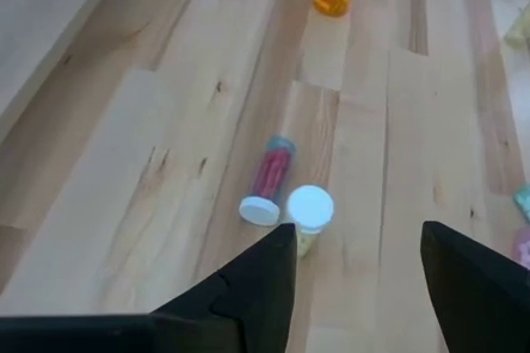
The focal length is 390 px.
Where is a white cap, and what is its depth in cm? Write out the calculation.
Pixel: (260, 211)
Endpoints: (240, 205), (278, 216)
Span in the image = √((278 − 240)² + (216 − 205)²) = 40 px
Physical span ≈ 2.6 cm
Depth = focal length × physical span ÷ span in the image = 390 × 2.6 ÷ 40 = 25.4 cm
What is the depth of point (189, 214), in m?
0.262
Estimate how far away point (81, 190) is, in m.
0.254
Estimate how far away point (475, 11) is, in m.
0.468
